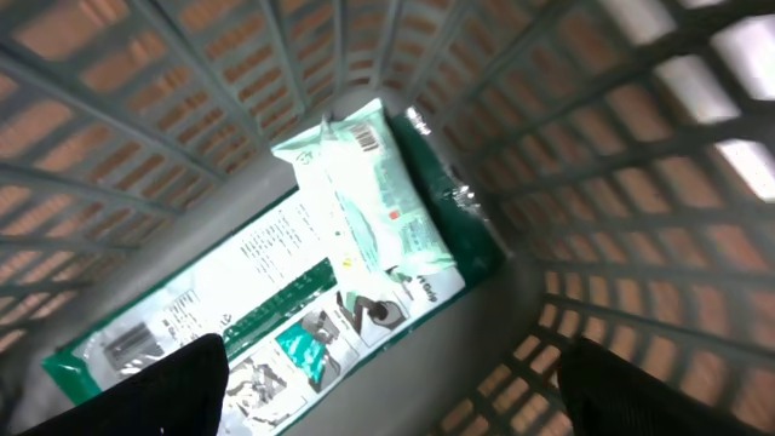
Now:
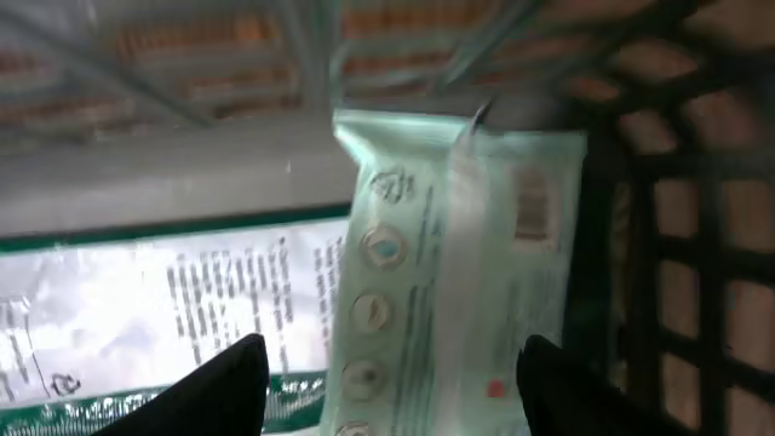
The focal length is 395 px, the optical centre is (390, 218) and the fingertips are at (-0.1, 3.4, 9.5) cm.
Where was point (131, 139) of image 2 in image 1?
[201, 203]
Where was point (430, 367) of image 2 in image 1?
[360, 218]
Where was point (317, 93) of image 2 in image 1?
[259, 144]
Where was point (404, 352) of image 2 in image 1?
[346, 218]
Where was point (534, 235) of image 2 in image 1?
[372, 147]
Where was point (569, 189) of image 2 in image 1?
[379, 122]
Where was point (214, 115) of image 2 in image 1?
[226, 172]
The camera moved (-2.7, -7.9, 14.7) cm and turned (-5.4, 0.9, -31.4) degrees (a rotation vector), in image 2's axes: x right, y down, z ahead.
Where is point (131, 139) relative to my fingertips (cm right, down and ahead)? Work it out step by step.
Match in image 1: (201, 203)
Lens distortion: small
Corrected for the turn = (201, 203) rotated by (5.4, -0.9, 31.4) degrees = (236, 66)
Shift in x = 236 − 131 = 105 px
Pixels from centre = 236 − 390 = -154 px
Depth = (focal length × move right − pixels from centre × move ahead) / shift = (395 × (-2.7) − (-154) × 14.7) / 105 = (-1066.5 − (-2263.8)) / 105 = 1197.3 / 105 = 11.4 cm
Right of the camera = (x − centre x) × depth / focal length = (131 − 390) × 11.4 / 395 = -7.5 cm
Down from the camera = (y − centre y) × depth / focal length = (139 − 218) × 11.4 / 395 = -2.3 cm
From the fingertips = (right, down, depth) − fingertips = (-7.5, -2.3, 11.4) − (-0.1, 3.4, 9.5) = (-7.4, -5.7, 1.9) cm
If I closed now, would that point be between the fingertips? no
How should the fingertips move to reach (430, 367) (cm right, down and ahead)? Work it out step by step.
Match in image 1: (360, 218)
Lens distortion: small
Corrected for the turn = (360, 218) rotated by (5.4, -0.9, 31.4) degrees = (368, 165)
Shift in y = 165 − 367 = -202 px
Pixels from centre = 165 − 218 = -53 px
Depth = (focal length × move down − pixels from centre × move ahead) / shift = (395 × (-7.9) − (-53) × 14.7) / (-202) = (-3120.5 − (-779.1)) / (-202) = -2341.4 / (-202) = 11.6 cm
Right of the camera = (x − centre x) × depth / focal length = (430 − 390) × 11.6 / 395 = 1.2 cm
Down from the camera = (y − centre y) × depth / focal length = (367 − 218) × 11.6 / 395 = 4.4 cm
From the fingertips = (right, down, depth) − fingertips = (1.2, 4.4, 11.6) − (-0.1, 3.4, 9.5) = (1.3, 1.0, 2.1) cm
If I closed now, would that point be between the fingertips? no
